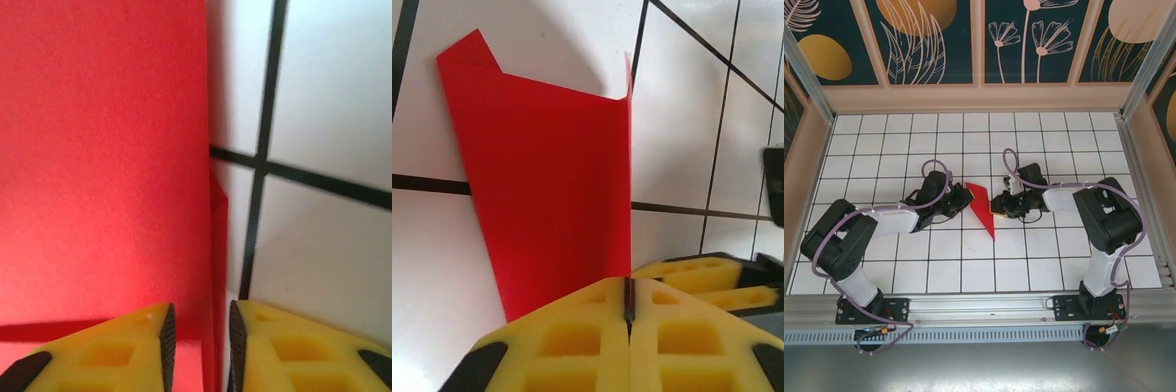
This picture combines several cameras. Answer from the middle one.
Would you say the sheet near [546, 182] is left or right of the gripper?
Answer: left
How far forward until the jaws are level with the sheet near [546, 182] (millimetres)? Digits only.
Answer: 52
